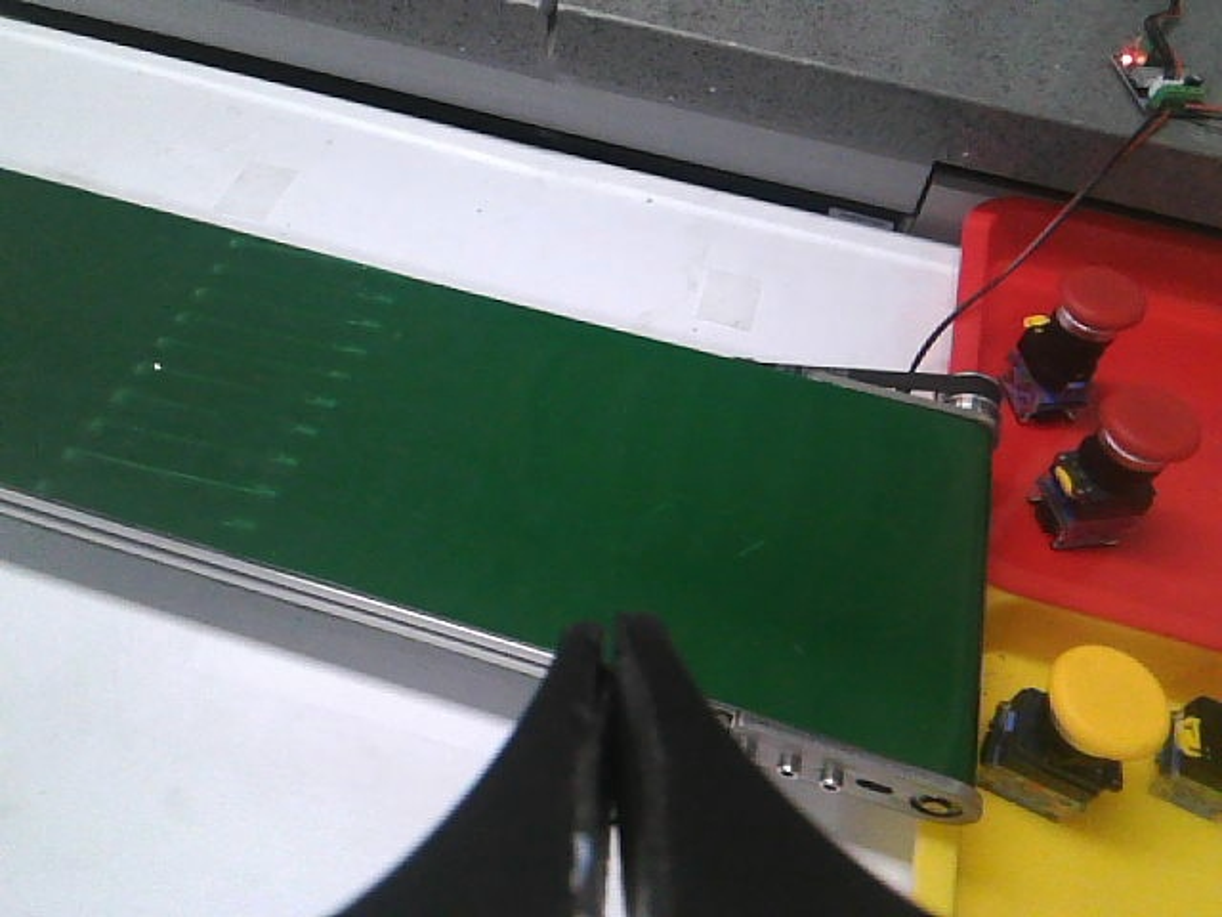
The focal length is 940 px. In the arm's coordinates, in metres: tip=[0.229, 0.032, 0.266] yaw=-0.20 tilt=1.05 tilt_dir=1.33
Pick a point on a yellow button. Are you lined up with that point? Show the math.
Yellow button: pixel (1110, 705)
Going straight down, the gripper lands: below the image
Gap right in the image ≈ 0.166 m
Gap up in the image ≈ 0.076 m
Image right, in the arm's axes = (cos(yaw), sin(yaw)) = (cos(-0.20), sin(-0.20)) = (0.980, -0.199)
Image up, in the arm's axes = (-sin(yaw), cos(yaw)) = (0.199, 0.980)
Move = gap right · image right + gap up · image up = 0.166 · (0.980, -0.199) + 0.076 · (0.199, 0.980) = (0.178, 0.041) m
Goal = tip + move = (0.229, 0.032) + (0.178, 0.041) = (0.407, 0.073) m
Length of the move = √(0.178² + 0.041²) = 0.183 m
Lined up (within 0.02 m)? 0.183 ≥ 0.02, so no
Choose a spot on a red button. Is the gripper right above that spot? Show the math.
Red button: pixel (1152, 430)
Going straight down, the gripper lands: below the image
Gap right in the image ≈ 0.219 m
Gap up in the image ≈ 0.186 m
Image right, in the arm's axes = (cos(yaw), sin(yaw)) = (cos(-0.20), sin(-0.20)) = (0.980, -0.199)
Image up, in the arm's axes = (-sin(yaw), cos(yaw)) = (0.199, 0.980)
Move = gap right · image right + gap up · image up = 0.219 · (0.980, -0.199) + 0.186 · (0.199, 0.980) = (0.252, 0.139) m
Goal = tip + move = (0.229, 0.032) + (0.252, 0.139) = (0.481, 0.171) m
Length of the move = √(0.252² + 0.139²) = 0.288 m
Lined up (within 0.02 m)? 0.288 ≥ 0.02, so no
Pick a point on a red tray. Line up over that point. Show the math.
Red tray: pixel (1156, 583)
Going straight down, the gripper lands: below the image
Gap right in the image ≈ 0.250 m
Gap up in the image ≈ 0.164 m
Image right, in the arm's axes = (cos(yaw), sin(yaw)) = (cos(-0.20), sin(-0.20)) = (0.980, -0.199)
Image up, in the arm's axes = (-sin(yaw), cos(yaw)) = (0.199, 0.980)
Move = gap right · image right + gap up · image up = 0.250 · (0.980, -0.199) + 0.164 · (0.199, 0.980) = (0.278, 0.111) m
Goal = tip + move = (0.229, 0.032) + (0.278, 0.111) = (0.507, 0.143) m
Length of the move = √(0.278² + 0.111²) = 0.299 m
Lined up already (within 0.02 m)? 0.299 ≥ 0.02, so no
